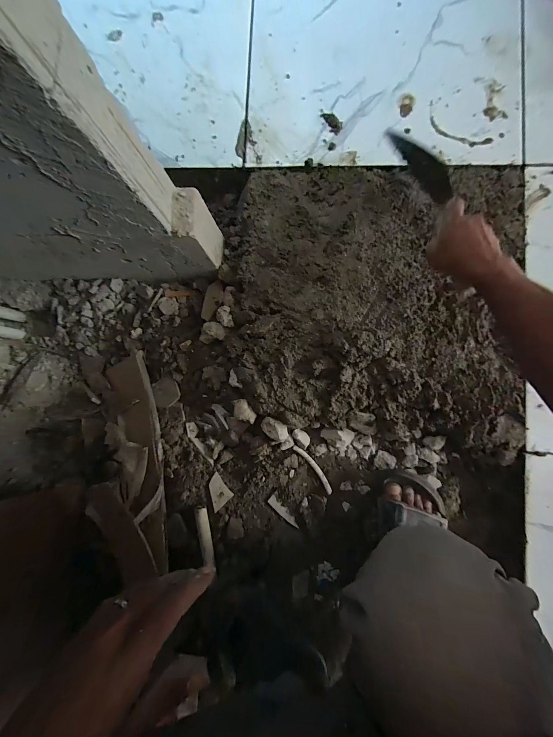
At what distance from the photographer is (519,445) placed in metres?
0.474

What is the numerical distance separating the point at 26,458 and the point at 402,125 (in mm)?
1071

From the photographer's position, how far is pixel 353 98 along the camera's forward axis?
0.525 meters

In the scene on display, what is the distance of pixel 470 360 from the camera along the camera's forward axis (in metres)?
0.488

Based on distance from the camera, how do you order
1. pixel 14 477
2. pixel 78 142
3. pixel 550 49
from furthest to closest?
pixel 14 477 > pixel 550 49 > pixel 78 142

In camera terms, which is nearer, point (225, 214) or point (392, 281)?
point (392, 281)

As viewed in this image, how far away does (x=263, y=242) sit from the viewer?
527 mm

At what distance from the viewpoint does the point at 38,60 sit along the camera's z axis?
206 millimetres

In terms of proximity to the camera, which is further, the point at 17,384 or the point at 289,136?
the point at 17,384

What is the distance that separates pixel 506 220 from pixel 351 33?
0.460 m

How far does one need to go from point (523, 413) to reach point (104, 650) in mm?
612

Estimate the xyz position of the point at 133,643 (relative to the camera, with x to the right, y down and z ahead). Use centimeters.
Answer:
(-9.7, 18.8, 19.1)

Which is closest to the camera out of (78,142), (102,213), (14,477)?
(78,142)

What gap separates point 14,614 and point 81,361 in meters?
0.499

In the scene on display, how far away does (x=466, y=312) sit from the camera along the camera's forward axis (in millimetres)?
494

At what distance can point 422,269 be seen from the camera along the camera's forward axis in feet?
1.663

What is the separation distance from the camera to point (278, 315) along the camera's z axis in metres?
0.523

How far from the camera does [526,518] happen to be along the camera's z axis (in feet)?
1.533

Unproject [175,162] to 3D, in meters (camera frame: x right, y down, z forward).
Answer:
(-0.196, -0.399, 0.544)

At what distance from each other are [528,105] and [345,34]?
36.0 cm

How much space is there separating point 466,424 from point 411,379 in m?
0.126

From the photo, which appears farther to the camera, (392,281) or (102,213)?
(392,281)

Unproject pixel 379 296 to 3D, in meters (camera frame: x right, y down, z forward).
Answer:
(0.186, -0.129, 0.506)
